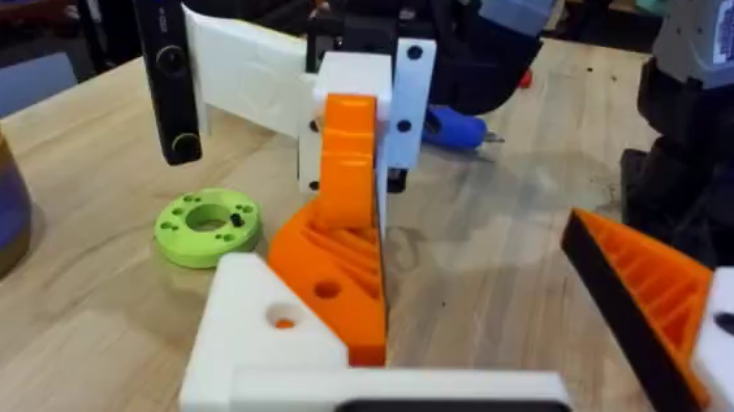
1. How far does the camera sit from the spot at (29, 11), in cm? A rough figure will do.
127
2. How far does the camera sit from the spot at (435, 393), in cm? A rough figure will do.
10
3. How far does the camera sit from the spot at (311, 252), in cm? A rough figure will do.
16
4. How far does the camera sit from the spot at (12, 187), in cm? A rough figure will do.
35
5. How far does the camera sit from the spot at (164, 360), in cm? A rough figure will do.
32
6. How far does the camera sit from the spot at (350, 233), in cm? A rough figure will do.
17
